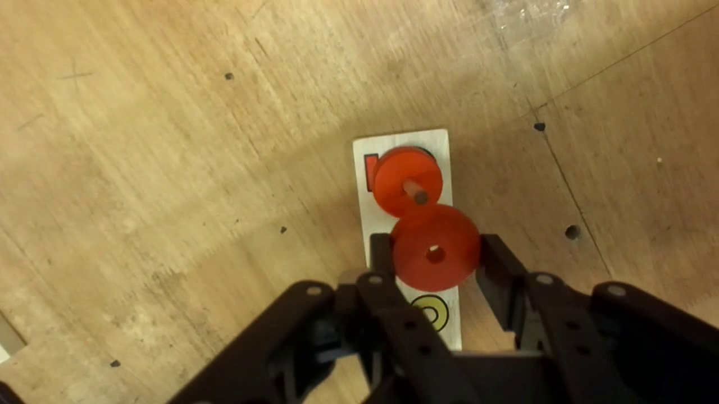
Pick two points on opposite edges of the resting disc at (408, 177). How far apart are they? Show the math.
True size ≈ 3.8 cm
Endpoints: (373, 193), (437, 165)
Apparent size = √((437 − 373)² + (193 − 165)²) = 70 px
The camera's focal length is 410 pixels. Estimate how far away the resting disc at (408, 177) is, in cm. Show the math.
Depth = focal length × true size / apparent size = 410 × 3.8 / 70 = 22.3 cm
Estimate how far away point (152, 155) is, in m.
0.24
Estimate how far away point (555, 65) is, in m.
0.23
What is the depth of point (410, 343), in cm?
9.0
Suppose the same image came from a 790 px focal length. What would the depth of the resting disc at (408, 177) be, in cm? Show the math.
Depth = focal length × true size / apparent size = 790 × 3.8 / 70 = 42.9 cm
